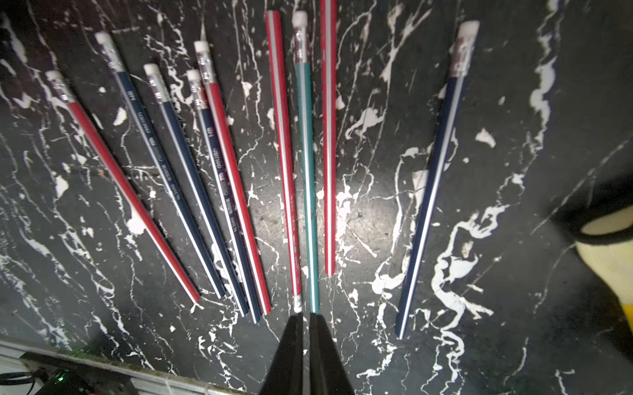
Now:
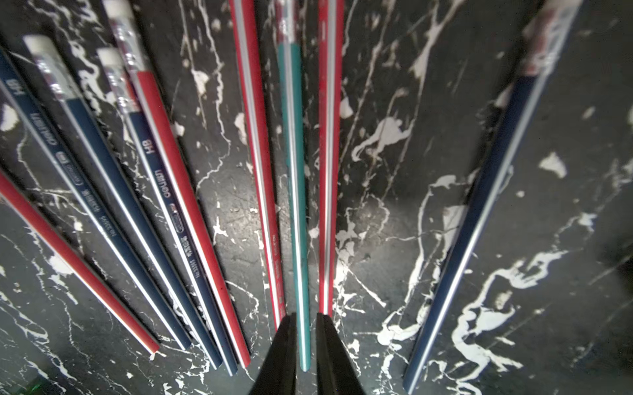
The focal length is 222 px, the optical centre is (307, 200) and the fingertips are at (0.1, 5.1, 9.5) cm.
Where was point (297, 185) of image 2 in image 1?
[308, 157]
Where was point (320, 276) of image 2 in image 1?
[325, 231]
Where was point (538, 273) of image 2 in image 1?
[490, 224]
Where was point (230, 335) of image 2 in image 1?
[257, 285]
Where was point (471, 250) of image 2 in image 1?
[433, 206]
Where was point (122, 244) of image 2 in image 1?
[183, 207]
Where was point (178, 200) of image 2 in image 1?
[227, 170]
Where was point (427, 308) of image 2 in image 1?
[408, 258]
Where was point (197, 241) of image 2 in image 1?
[237, 202]
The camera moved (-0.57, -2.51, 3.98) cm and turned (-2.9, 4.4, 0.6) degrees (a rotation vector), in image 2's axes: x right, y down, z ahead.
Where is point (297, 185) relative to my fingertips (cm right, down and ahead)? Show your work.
Match in image 1: (308, 157)
Lens distortion: small, but non-square pixels can throw off triangulation
Estimated depth ≈ 9.1 cm
Right of the camera = (x - centre x) * depth / focal length = (297 - 307) * 9.1 / 222 = -0.4 cm
Down from the camera = (y - centre y) * depth / focal length = (185 - 200) * 9.1 / 222 = -0.6 cm
From the fingertips = (right, down, depth) - fingertips = (-0.4, -0.6, 9.1) - (0.1, 5.1, 9.5) = (-0.5, -5.7, -0.4) cm
Between the fingers? no
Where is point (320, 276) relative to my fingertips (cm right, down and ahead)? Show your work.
Match in image 1: (325, 231)
Lens distortion: small
Without the rotation = (325, 231) rotated by (2.9, -4.4, -0.6) degrees = (308, 219)
Parallax in y = 219 - 276 = -57 px
Pixels from centre = 219 - 200 = 19 px
Depth = (focal length * move down - pixels from centre * move ahead) / parallax = (222 * (-2.51) - 19 * 3.98) / (-57) = (-557.22 - 75.62) / (-57) = -632.84 / (-57) = 11.1 cm
Right of the camera ≈ 0.7 cm
Down from the camera ≈ 3.6 cm
From the fingertips = (right, down, depth) - fingertips = (0.7, 3.6, 11.1) - (0.1, 5.1, 9.5) = (0.6, -1.5, 1.6) cm
Between the fingers? no
